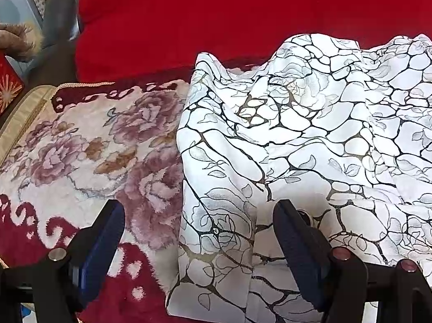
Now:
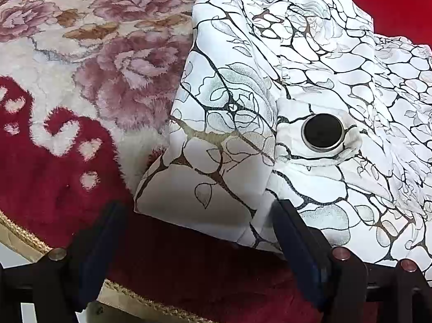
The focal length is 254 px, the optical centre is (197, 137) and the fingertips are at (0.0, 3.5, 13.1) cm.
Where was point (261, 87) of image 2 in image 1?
[236, 204]
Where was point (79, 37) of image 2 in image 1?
[106, 171]
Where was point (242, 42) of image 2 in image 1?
[215, 164]
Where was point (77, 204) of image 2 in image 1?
[134, 310]
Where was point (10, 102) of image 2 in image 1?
[68, 238]
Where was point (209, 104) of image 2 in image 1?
[201, 229]
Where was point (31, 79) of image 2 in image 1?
[79, 217]
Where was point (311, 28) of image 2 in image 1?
[295, 94]
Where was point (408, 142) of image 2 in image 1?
[419, 172]
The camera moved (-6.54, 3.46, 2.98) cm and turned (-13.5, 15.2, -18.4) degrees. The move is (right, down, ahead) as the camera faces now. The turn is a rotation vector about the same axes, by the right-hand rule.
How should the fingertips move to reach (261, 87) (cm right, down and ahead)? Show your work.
In image 1: (236, 204)
Lens distortion: small
Corrected for the turn = (236, 204) rotated by (13.5, -15.2, 18.4) degrees = (156, 141)
Shift in x = 156 - 261 = -105 px
Pixels from centre = 156 - 197 = -41 px
Depth = (focal length * move right - pixels from centre * move ahead) / shift = (254 * (-6.54) - (-41) * 2.98) / (-105) = (-1661.16 - (-122.18)) / (-105) = -1538.98 / (-105) = 14.7 cm
Right of the camera ~ 3.9 cm
Down from the camera ~ -3.0 cm
Offset = (right, down, depth) - fingertips = (3.9, -3.0, 14.7) - (0.0, 3.5, 13.1) = (3.9, -6.5, 1.6) cm
Would the fingertips close on that exact spot? no
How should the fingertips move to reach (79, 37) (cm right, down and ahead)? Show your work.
In image 1: (106, 171)
Lens distortion: too large to triangulate
Depth ~ 26.0 cm
Right of the camera ~ -13.9 cm
Down from the camera ~ -11.8 cm
Offset = (right, down, depth) - fingertips = (-13.9, -11.8, 26.0) - (0.0, 3.5, 13.1) = (-13.9, -15.3, 12.9) cm
Would the fingertips close on that exact spot? no
